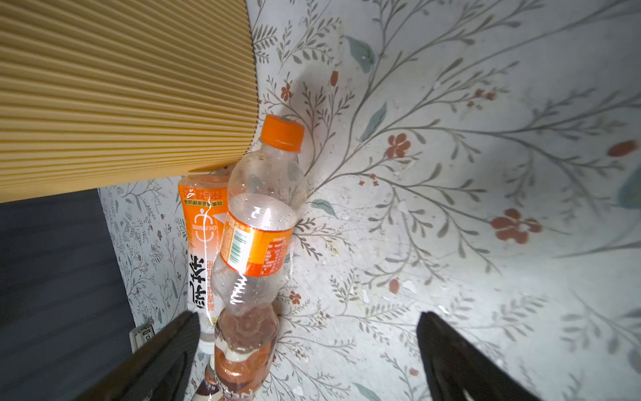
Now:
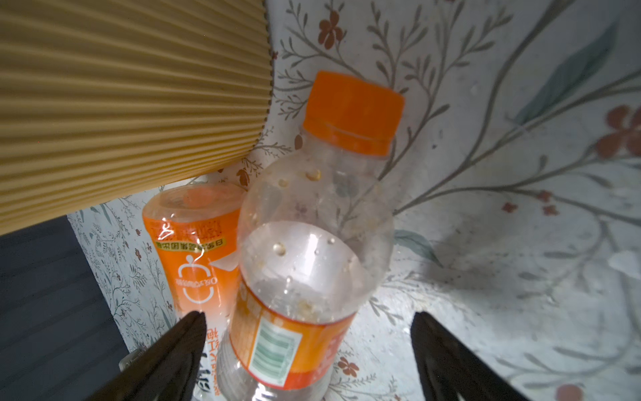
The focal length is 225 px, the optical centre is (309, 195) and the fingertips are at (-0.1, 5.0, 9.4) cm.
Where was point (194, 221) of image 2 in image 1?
[207, 188]
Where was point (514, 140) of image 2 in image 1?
[360, 149]
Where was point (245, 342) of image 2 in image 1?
[226, 245]
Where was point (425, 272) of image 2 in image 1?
[330, 223]
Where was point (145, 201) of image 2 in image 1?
[171, 190]
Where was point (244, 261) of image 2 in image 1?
[232, 204]
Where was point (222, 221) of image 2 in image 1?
[222, 190]
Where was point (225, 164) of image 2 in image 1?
[228, 163]
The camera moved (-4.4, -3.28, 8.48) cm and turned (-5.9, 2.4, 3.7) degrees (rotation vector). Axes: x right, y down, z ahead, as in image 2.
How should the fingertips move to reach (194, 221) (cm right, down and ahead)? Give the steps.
In image 1: (207, 188)
Lens distortion: small
Corrected for the turn = (207, 188) rotated by (5.9, -2.4, -3.7) degrees = (194, 171)
Shift in y = 171 - 221 = -50 px
Pixels from centre = 171 - 195 = -24 px
Depth = (focal length × move down - pixels from centre × move ahead) / shift = (225 × (-3.28) - (-24) × 8.48) / (-50) = (-738 - (-203.52)) / (-50) = -534.48 / (-50) = 10.7 cm
Right of the camera = (x - centre x) × depth / focal length = (194 - 309) × 10.7 / 225 = -5.5 cm
Down from the camera = (y - centre y) × depth / focal length = (221 - 195) × 10.7 / 225 = 1.2 cm
Offset = (right, down, depth) - fingertips = (-5.5, 1.2, 10.7) - (-0.1, 5.0, 9.4) = (-5.4, -3.8, 1.3) cm
Between the fingers? no
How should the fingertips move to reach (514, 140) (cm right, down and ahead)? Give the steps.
In image 1: (360, 149)
Lens distortion: small
Corrected for the turn = (360, 149) rotated by (5.9, -2.4, -3.7) degrees = (348, 122)
Shift in x = 348 - 514 = -166 px
Pixels from centre = 348 - 309 = 39 px
Depth = (focal length × move right - pixels from centre × move ahead) / shift = (225 × (-4.4) - 39 × 8.48) / (-166) = (-990 - 330.72) / (-166) = -1320.72 / (-166) = 8.0 cm
Right of the camera ≈ 7.3 cm
Down from the camera ≈ -1.8 cm
Offset = (right, down, depth) - fingertips = (7.3, -1.8, 8.0) - (-0.1, 5.0, 9.4) = (7.4, -6.8, -1.4) cm
Between the fingers? no
